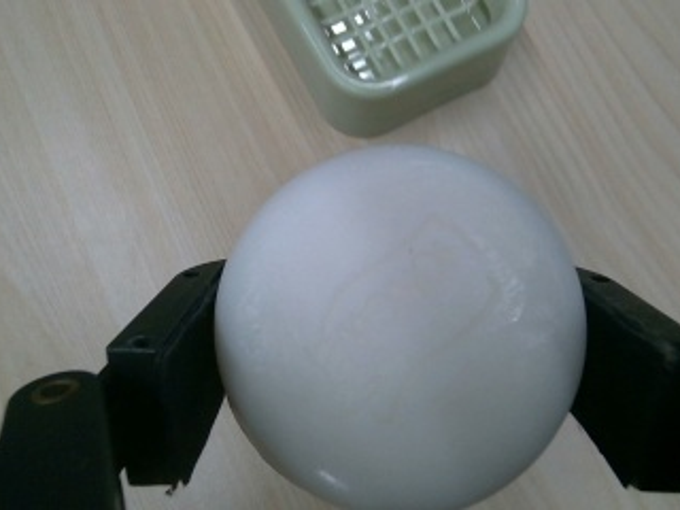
Find which of pixel (570, 111) and pixel (615, 389) lies farther from the camera. Reply in plain English.
=> Pixel (570, 111) is deeper.
Find which of pixel (345, 315) and pixel (215, 230) lies farther from the camera. Reply in plain English.
=> Pixel (215, 230) is deeper.
Find which of pixel (128, 149) and pixel (200, 423) lies farther from the camera. Reply in plain English.
=> Pixel (128, 149) is deeper.
I'd like the distance from the camera to pixel (154, 275). Reply in plain English.
=> It's about 0.186 metres away.
Please compute the straight-line distance between pixel (154, 275) and pixel (345, 315). Reply in plain English.
=> The distance is about 0.139 metres.
